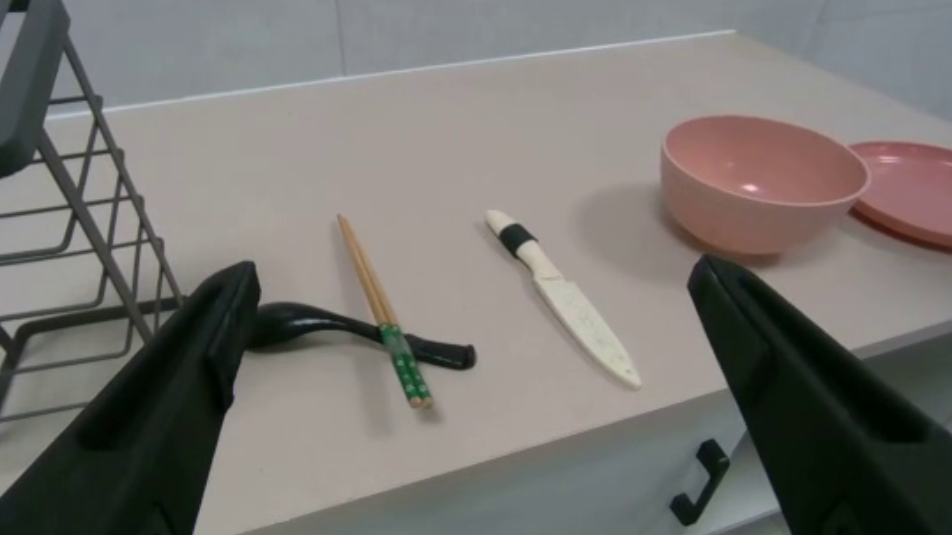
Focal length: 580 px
**Give your best guess for how wide the pink bowl is.**
My estimate is 14.4 centimeters.

**The black handle seen at 712,456 is how far from the camera?**
Somewhere near 44.8 centimeters.

